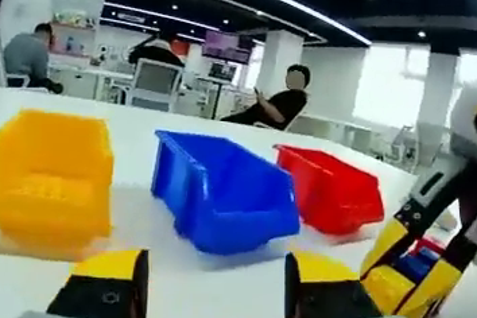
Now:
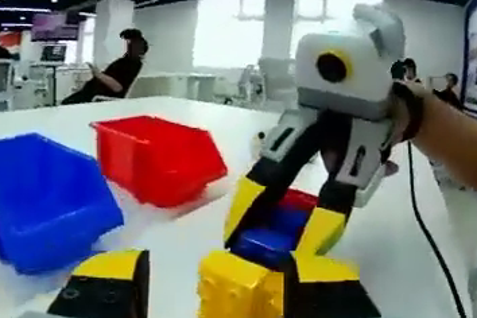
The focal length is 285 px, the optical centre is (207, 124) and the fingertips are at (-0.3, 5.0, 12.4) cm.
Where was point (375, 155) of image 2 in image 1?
out of view
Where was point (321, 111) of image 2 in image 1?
[469, 160]
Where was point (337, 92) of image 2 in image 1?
out of view
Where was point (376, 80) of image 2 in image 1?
out of view
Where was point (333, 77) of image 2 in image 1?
out of view
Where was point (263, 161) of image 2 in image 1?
[411, 202]
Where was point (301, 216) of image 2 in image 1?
[426, 266]
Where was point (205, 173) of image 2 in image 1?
[366, 214]
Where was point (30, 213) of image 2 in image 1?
[219, 201]
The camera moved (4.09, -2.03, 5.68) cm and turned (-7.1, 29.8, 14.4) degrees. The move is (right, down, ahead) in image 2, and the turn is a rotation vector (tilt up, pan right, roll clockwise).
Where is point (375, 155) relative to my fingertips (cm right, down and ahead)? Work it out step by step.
In image 1: out of view, so can't triangulate
Estimated depth ≈ 17.0 cm
Right of the camera ≈ 11.5 cm
Down from the camera ≈ 2.1 cm
Offset = (right, down, depth) - fingertips = (11.5, 2.1, 17.0) - (-0.3, 5.0, 12.4) = (11.8, -2.9, 4.6) cm
Between the fingers? no
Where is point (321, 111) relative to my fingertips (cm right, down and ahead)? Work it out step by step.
In image 1: (469, 160)
Lens distortion: too large to triangulate
Estimated depth ≈ 21.7 cm
Right of the camera ≈ 9.2 cm
Down from the camera ≈ -1.1 cm
Offset = (right, down, depth) - fingertips = (9.2, -1.1, 21.7) - (-0.3, 5.0, 12.4) = (9.5, -6.1, 9.3) cm
Between the fingers? no
